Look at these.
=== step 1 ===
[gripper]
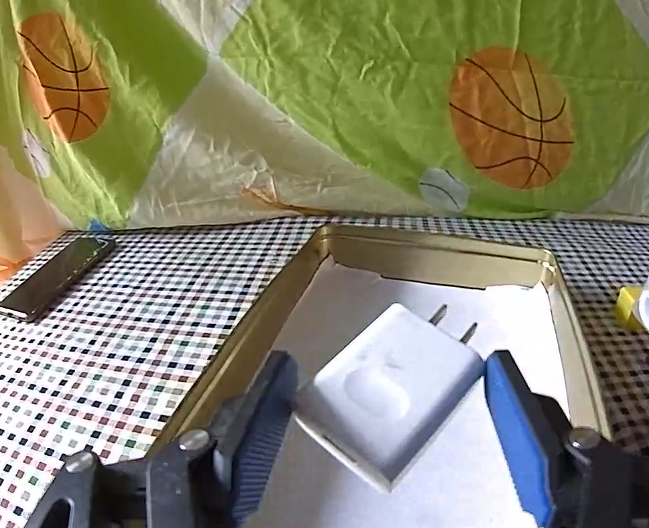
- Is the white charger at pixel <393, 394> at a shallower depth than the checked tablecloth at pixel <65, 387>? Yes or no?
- Yes
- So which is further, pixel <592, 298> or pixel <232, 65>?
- Pixel <232, 65>
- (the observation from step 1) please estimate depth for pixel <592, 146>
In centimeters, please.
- 38.3 centimetres
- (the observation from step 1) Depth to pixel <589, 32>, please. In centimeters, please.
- 32.0 centimetres
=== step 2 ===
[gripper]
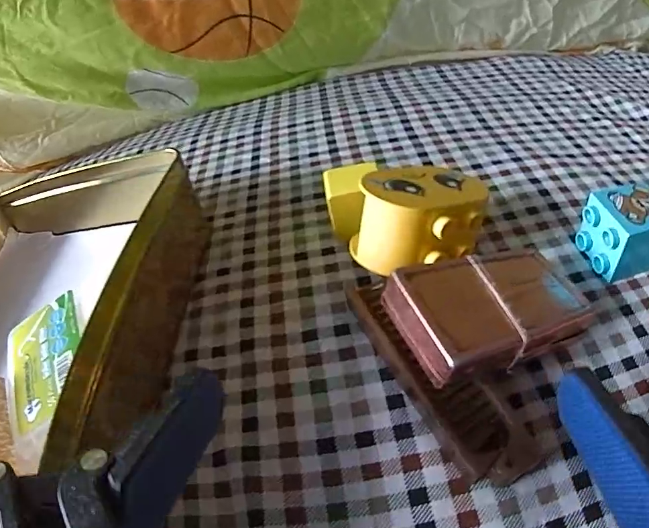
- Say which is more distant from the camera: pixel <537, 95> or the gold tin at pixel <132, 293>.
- Pixel <537, 95>
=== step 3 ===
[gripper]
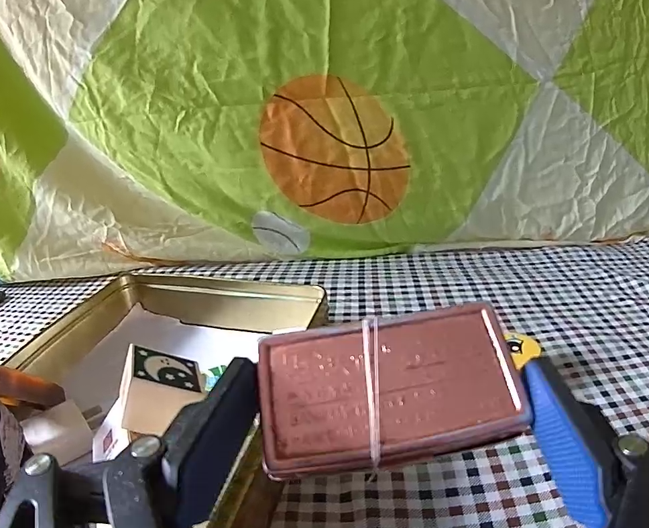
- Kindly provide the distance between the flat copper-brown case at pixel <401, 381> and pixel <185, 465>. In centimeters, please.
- 5.9 centimetres
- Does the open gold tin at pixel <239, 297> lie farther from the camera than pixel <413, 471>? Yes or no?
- Yes
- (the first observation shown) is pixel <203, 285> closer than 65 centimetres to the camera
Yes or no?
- Yes
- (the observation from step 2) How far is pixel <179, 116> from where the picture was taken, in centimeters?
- 36.2 centimetres
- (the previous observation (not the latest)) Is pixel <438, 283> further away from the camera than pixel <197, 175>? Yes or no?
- No
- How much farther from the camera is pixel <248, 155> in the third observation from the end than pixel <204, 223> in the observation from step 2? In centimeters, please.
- 21.3 centimetres
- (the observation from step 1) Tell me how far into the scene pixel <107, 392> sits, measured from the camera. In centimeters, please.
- 24.6 centimetres
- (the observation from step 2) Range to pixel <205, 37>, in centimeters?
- 29.0 centimetres
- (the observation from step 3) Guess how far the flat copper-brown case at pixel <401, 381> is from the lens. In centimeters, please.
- 10.4 centimetres
